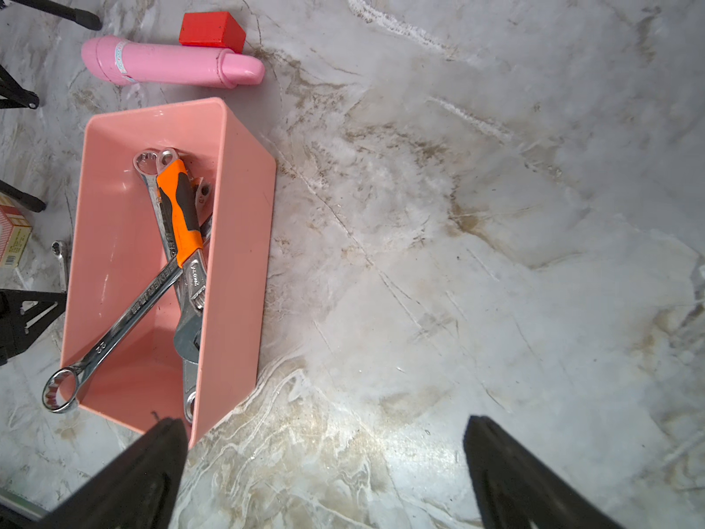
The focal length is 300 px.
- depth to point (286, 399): 26.8 centimeters.
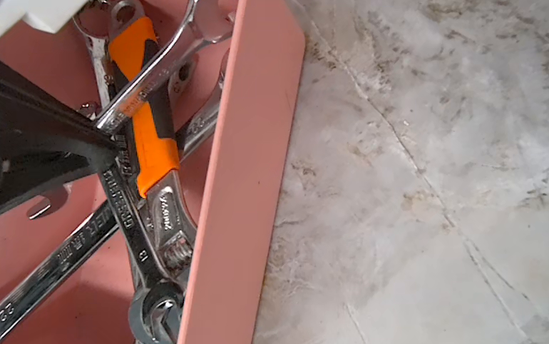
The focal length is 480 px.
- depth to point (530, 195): 22.4 centimeters.
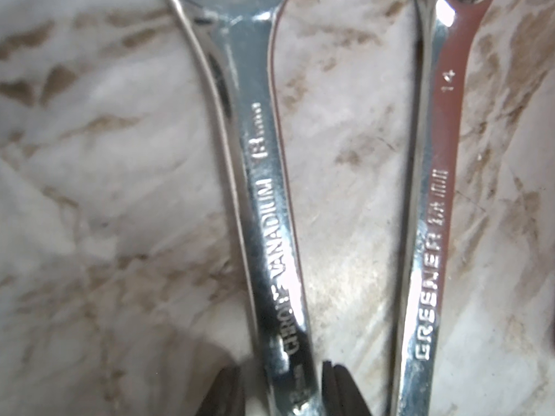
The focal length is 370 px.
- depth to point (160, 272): 8.7 centimeters.
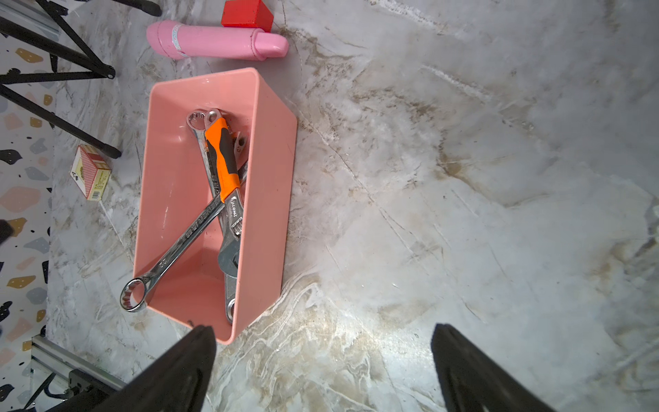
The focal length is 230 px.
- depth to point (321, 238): 26.5 centimeters.
